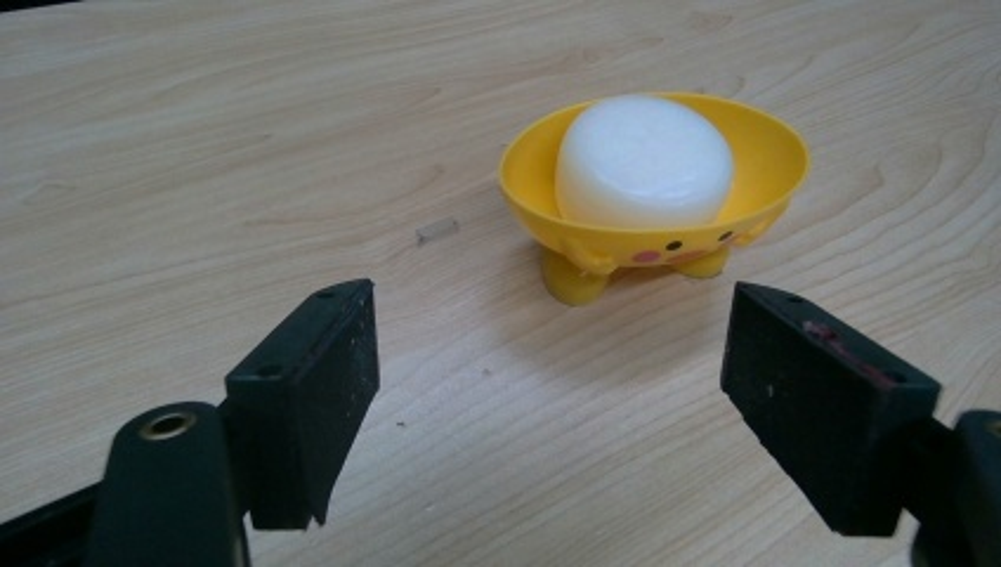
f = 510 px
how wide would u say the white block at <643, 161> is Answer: 6 centimetres
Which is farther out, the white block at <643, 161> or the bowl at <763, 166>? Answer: the bowl
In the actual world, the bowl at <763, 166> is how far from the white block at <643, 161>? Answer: 7 centimetres
